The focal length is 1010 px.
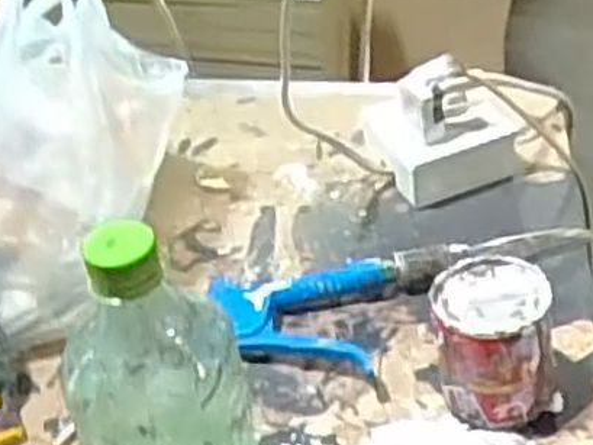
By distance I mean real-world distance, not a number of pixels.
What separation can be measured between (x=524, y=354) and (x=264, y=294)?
19.7 cm

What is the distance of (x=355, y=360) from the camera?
0.633 metres

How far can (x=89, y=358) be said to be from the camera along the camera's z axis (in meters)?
0.439

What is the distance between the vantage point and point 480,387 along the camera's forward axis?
572 mm

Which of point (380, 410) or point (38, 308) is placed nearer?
point (380, 410)

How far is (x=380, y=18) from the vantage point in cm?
194.5

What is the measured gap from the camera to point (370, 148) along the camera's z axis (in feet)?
2.696

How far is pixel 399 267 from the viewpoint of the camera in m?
0.691

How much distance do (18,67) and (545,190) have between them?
1.331 ft

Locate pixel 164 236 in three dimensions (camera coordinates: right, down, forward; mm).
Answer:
(-104, 11, 800)

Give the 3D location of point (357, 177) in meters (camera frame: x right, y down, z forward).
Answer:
(0.049, -0.036, 0.819)

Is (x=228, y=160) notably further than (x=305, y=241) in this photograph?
Yes

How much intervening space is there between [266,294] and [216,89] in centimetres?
34.6

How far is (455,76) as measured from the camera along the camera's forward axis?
765 mm

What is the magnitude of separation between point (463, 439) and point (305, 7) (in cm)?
86.8

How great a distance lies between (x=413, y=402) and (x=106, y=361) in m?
0.242

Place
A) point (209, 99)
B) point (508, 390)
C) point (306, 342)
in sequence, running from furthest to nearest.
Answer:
point (209, 99)
point (306, 342)
point (508, 390)

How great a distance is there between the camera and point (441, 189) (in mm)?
773

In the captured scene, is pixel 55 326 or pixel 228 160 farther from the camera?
pixel 228 160

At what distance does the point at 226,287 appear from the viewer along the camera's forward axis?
703 millimetres

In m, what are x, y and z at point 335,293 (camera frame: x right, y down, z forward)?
(0.027, 0.048, 0.690)

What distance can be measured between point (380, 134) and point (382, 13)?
1.157 metres

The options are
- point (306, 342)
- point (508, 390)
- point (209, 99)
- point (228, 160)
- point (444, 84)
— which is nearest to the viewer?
point (508, 390)
